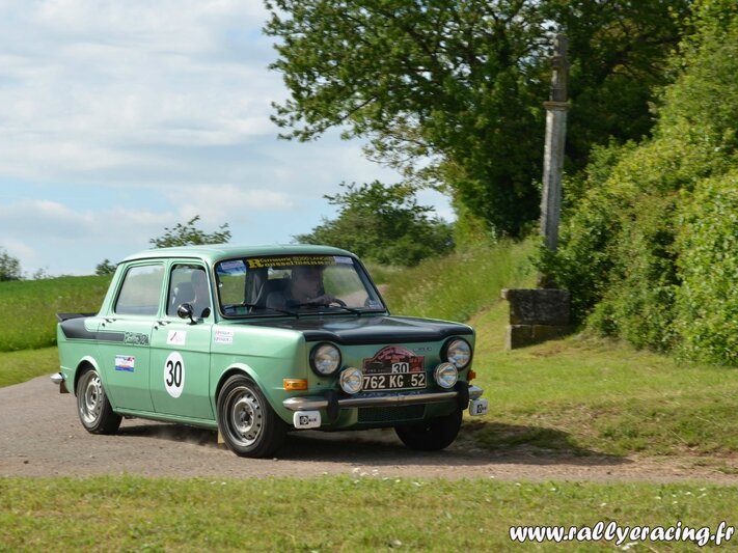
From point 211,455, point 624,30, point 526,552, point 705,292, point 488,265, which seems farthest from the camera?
point 624,30

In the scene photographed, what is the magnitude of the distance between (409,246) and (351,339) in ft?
132

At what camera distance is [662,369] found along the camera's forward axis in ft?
56.2

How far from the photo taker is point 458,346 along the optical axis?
37.0 feet

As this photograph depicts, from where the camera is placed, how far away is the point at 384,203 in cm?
5263

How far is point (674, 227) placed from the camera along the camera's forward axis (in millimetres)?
19403

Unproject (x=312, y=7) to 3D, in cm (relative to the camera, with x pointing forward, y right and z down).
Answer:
(3755, -164, -786)

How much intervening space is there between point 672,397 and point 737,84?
13.6 m

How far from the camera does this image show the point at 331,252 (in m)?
12.6

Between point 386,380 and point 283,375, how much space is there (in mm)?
903

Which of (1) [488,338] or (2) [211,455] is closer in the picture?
(2) [211,455]

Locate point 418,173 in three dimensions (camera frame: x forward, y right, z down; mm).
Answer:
(50927, 1973, -4071)

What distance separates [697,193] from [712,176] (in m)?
2.60

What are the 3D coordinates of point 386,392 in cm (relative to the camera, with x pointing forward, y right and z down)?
(1088, 15, 98)

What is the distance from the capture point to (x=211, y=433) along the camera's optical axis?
44.0 ft

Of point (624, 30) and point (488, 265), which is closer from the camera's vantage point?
point (488, 265)

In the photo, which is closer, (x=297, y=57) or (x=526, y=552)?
(x=526, y=552)

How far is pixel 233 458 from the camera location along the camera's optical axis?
36.8 ft

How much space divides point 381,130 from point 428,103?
2.93 metres

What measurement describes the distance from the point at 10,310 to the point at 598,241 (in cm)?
2298

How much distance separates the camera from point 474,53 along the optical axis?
1394 inches

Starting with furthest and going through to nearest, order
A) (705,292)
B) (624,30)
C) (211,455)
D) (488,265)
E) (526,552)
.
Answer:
(624,30) → (488,265) → (705,292) → (211,455) → (526,552)

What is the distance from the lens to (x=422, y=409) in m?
11.2
